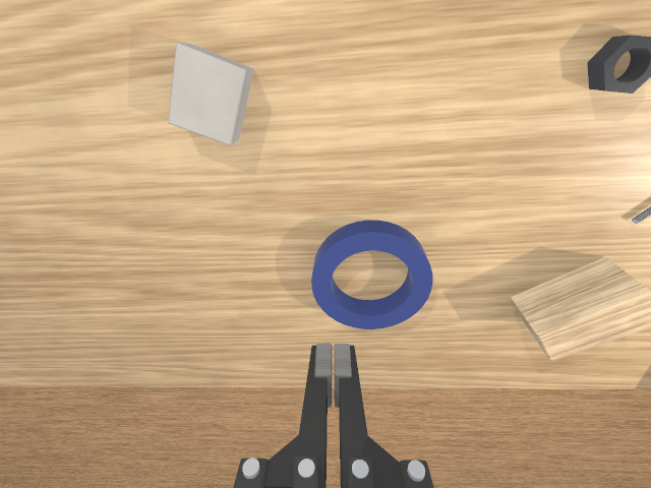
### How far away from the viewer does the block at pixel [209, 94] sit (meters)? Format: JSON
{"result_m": 0.225}

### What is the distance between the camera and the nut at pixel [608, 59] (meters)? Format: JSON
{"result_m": 0.208}

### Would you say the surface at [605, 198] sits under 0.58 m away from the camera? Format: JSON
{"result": true}

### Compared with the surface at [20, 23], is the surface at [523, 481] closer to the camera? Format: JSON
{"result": false}

